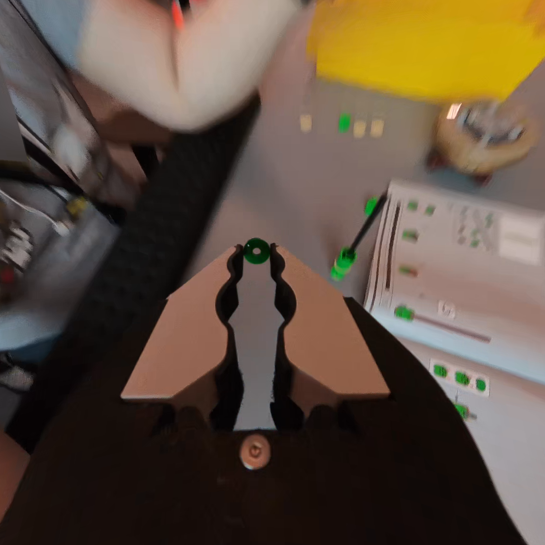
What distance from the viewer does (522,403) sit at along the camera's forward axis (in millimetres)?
246

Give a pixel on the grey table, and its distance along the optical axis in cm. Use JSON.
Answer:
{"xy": [285, 167], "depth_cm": 36.2}

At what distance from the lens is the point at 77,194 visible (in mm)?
307

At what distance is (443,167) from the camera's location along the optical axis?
0.353 meters

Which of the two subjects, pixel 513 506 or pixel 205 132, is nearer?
pixel 513 506

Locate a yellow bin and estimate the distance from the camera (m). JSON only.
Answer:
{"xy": [420, 25], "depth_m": 0.324}

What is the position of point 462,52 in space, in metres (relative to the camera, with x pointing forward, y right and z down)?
(0.335, 0.234, -0.274)

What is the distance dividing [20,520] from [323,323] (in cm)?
7.7

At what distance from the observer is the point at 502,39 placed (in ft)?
1.021

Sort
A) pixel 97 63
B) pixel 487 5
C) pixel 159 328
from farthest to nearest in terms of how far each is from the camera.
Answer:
pixel 487 5
pixel 97 63
pixel 159 328

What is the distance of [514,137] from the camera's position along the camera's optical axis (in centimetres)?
30.8

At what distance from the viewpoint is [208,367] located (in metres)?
0.070

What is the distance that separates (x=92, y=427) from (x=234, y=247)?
0.088 m

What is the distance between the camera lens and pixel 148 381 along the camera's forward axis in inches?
2.59

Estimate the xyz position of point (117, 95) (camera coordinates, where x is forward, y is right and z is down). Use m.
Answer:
(0.310, -0.192, -0.219)

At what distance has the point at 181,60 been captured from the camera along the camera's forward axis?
28.4cm

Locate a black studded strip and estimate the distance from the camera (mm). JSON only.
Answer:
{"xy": [164, 244], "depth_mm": 296}

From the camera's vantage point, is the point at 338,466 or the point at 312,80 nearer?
the point at 338,466

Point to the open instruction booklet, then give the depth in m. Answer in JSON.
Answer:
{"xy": [454, 278], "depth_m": 0.292}

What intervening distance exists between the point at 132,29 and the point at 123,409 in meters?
0.372

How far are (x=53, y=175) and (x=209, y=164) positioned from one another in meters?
0.176
